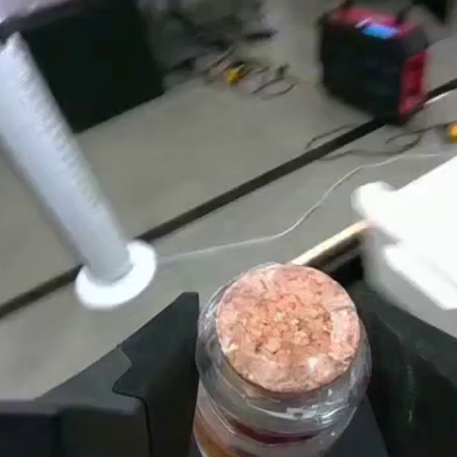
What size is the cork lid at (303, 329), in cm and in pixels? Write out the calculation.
True size: about 3.0 cm
Opposite edges: (216, 329), (360, 329)
Size in the image = 360 - 216 = 144 px
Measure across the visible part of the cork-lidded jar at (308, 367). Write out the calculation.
True size: about 3.6 cm
Opposite edges: (198, 367), (369, 367)
Size in the image = 369 - 198 = 171 px
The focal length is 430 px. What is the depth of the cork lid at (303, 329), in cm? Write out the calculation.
Depth = focal length * true size / size in the image = 430 * 3.0 / 144 = 9.0 cm
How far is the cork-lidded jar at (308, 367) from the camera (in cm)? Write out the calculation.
Depth = focal length * true size / size in the image = 430 * 3.6 / 171 = 9.1 cm
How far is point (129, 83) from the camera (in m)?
2.333
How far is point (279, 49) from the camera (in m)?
2.621
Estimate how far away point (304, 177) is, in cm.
175.0
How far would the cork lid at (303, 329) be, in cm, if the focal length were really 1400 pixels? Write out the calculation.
Depth = focal length * true size / size in the image = 1400 * 3.0 / 144 = 29.2 cm
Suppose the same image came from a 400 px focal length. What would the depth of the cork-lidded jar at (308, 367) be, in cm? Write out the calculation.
Depth = focal length * true size / size in the image = 400 * 3.6 / 171 = 8.4 cm
